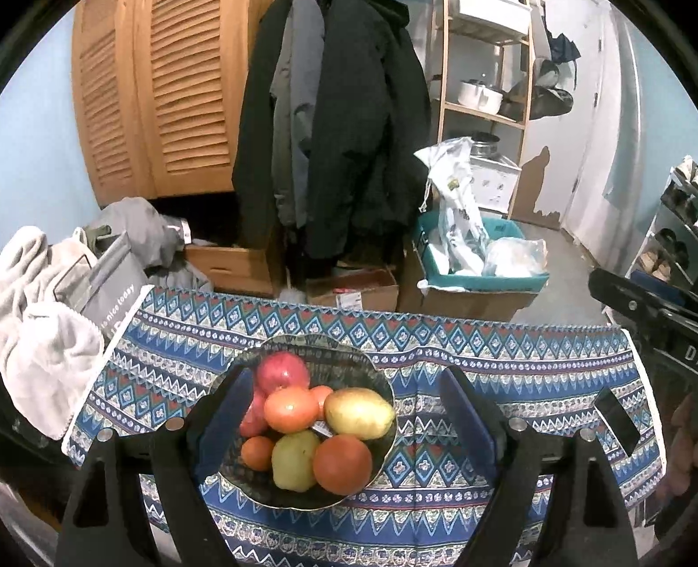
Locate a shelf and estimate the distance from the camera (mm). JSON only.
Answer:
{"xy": [483, 115], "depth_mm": 638}

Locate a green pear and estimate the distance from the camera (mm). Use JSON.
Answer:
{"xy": [296, 461], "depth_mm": 240}

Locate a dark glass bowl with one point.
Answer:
(374,372)

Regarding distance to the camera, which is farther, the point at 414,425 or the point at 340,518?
the point at 414,425

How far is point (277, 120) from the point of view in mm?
501

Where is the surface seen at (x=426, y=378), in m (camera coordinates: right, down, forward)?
(0.107, 0.131, 0.351)

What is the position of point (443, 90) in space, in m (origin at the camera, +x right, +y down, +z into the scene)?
(0.274, -0.560, 0.610)

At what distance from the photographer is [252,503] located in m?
0.231

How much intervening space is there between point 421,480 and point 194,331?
426mm

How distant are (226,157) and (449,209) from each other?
590 mm

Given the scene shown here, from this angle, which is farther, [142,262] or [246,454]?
[142,262]

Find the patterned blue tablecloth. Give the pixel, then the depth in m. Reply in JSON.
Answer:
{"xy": [503, 372], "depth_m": 0.383}

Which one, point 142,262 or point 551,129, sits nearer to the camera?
point 142,262

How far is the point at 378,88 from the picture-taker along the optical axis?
477 mm

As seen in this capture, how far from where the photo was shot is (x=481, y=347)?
1.345 ft

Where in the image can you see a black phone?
[617, 421]

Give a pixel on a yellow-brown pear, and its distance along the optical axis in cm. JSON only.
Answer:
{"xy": [359, 414], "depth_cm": 26.8}

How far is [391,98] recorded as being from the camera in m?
0.510

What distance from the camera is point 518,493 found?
0.043m

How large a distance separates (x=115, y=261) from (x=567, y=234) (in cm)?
237.5

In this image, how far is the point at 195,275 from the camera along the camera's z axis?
0.867 meters

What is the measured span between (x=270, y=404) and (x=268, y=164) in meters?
0.515

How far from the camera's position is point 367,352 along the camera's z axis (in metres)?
0.413
